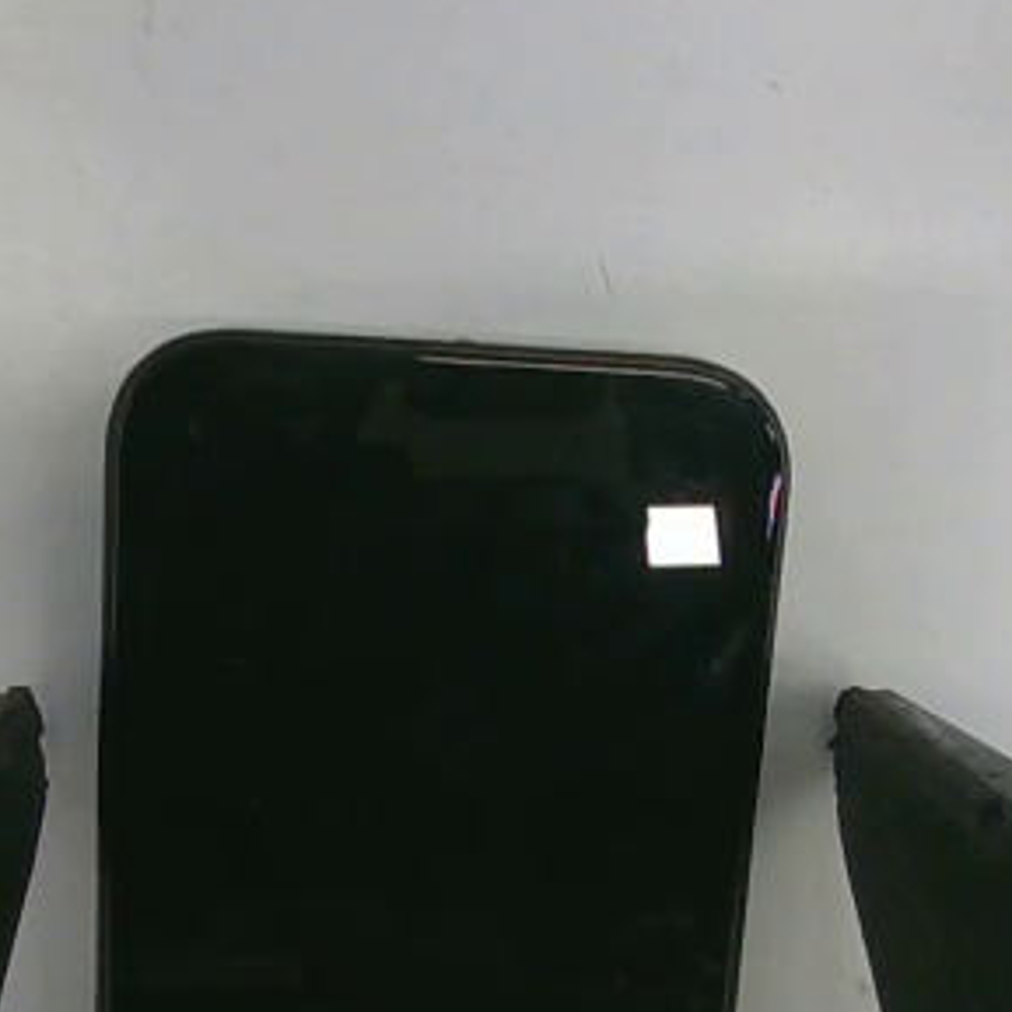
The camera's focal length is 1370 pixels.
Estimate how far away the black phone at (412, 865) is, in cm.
15.2
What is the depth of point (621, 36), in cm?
13.9
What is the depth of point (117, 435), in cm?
14.2
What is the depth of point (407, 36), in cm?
14.0
